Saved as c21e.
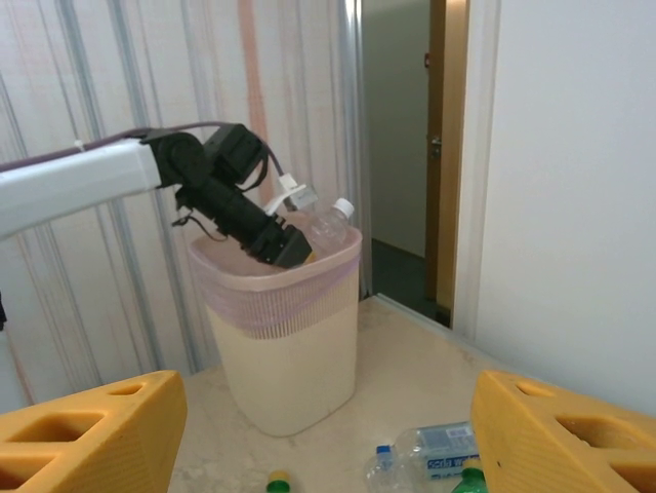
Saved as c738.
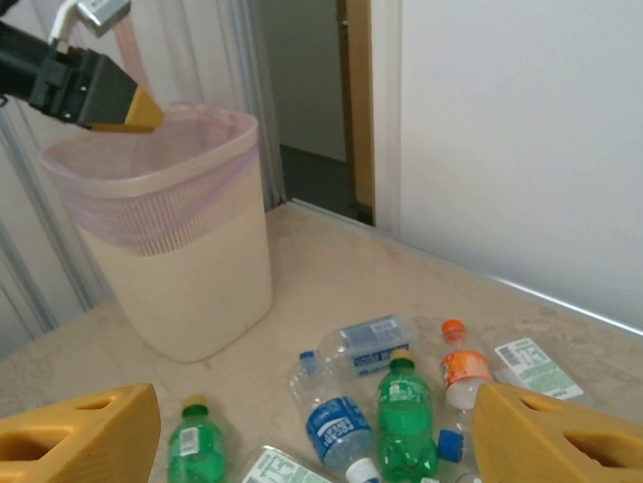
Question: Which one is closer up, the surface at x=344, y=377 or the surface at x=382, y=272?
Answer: The surface at x=344, y=377

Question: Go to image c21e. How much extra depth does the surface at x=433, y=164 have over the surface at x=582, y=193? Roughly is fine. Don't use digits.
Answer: One hundred fifty-seven centimetres

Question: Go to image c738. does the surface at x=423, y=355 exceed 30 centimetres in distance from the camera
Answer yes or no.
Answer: Yes

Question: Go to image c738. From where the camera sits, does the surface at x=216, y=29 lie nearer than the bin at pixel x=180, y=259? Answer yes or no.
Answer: No

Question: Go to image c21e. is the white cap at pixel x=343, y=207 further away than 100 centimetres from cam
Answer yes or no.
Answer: No

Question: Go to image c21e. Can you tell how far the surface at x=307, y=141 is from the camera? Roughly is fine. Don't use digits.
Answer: Ninety-one centimetres

